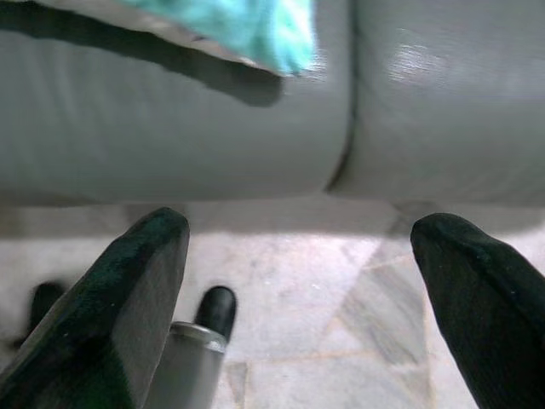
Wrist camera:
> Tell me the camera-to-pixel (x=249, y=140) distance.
25.7 centimetres
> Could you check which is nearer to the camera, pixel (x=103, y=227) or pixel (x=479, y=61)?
pixel (x=479, y=61)
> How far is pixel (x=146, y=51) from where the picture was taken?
23.1 centimetres
